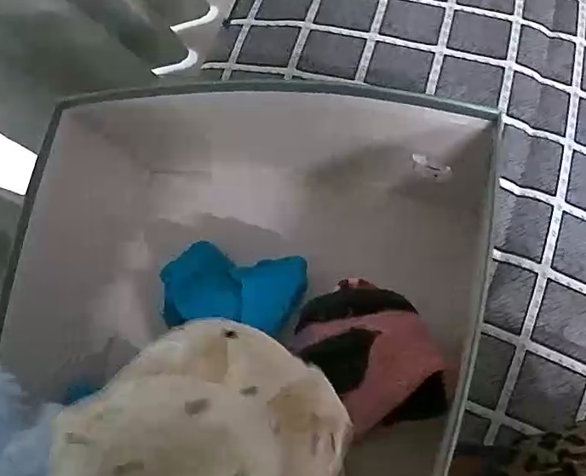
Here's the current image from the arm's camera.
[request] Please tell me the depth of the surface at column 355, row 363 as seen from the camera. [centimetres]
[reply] Roughly 21.6 centimetres from the viewpoint.
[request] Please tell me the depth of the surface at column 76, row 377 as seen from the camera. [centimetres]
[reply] Roughly 26.7 centimetres from the viewpoint.
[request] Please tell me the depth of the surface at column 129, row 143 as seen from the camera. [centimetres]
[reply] Roughly 28.3 centimetres from the viewpoint.
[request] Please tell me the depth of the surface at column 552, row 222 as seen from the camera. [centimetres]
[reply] Roughly 25.6 centimetres from the viewpoint.
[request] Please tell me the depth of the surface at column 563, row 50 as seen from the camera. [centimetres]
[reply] Roughly 28.2 centimetres from the viewpoint.
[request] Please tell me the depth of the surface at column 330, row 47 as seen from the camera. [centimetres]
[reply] Roughly 31.9 centimetres from the viewpoint.
